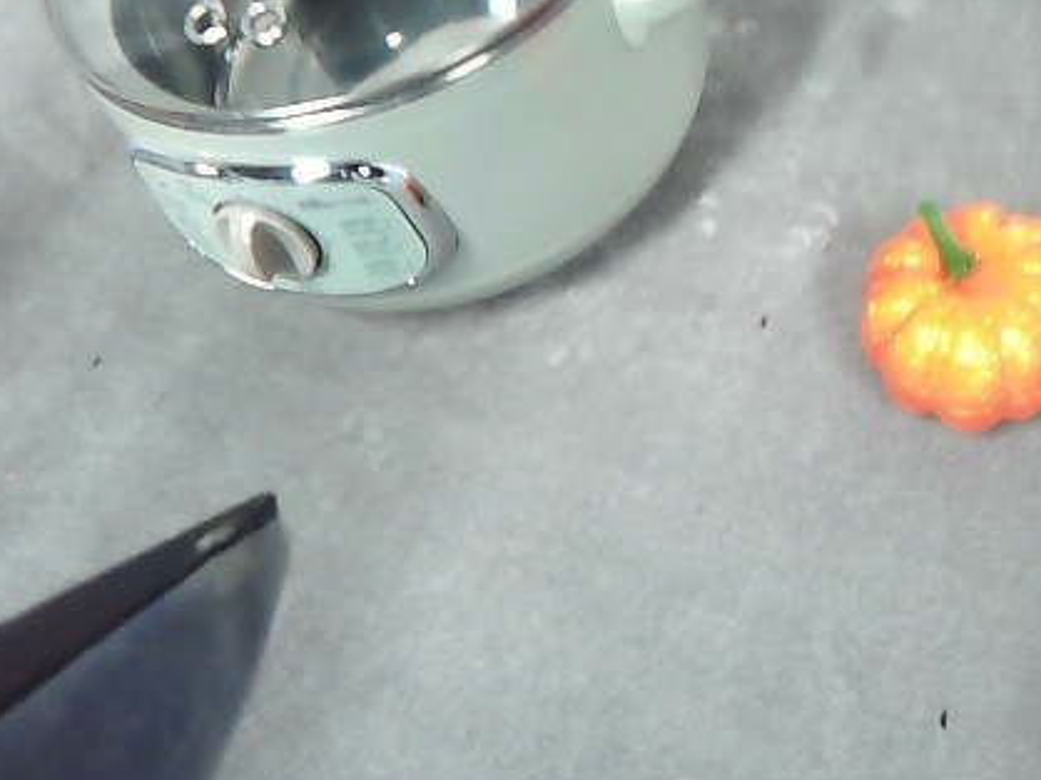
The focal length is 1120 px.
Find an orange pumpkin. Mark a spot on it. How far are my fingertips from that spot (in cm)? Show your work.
Where the fingertips would meet: pixel (681, 524), depth ≈ 13.4 cm
Orange pumpkin: pixel (979, 325), depth ≈ 38.1 cm
Forward = object depth - fingertip depth = 38.1 - 13.4 = 24.7 cm
Right of the fingertips ≈ 10.1 cm
Down from the fingertips ≈ -2.0 cm
Straight-line distance = sqrt(forward^2 + right^2 + down^2) = sqrt(24.7^2 + 10.1^2 + (-2.0)^2) = 26.8 cm
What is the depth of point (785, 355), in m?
0.446
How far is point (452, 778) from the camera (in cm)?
38.1
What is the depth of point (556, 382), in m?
0.457
